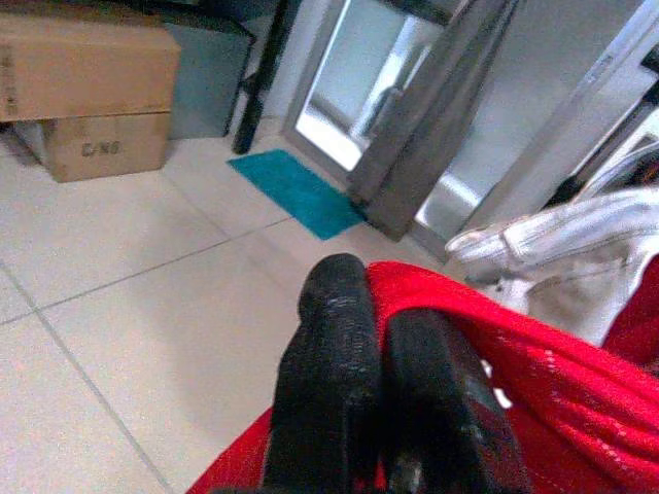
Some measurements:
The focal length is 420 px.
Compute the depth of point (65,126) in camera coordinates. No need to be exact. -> ~1.02 meters
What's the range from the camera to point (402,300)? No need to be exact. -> ~0.07 meters
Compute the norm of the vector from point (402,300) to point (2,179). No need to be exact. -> ~1.29 meters
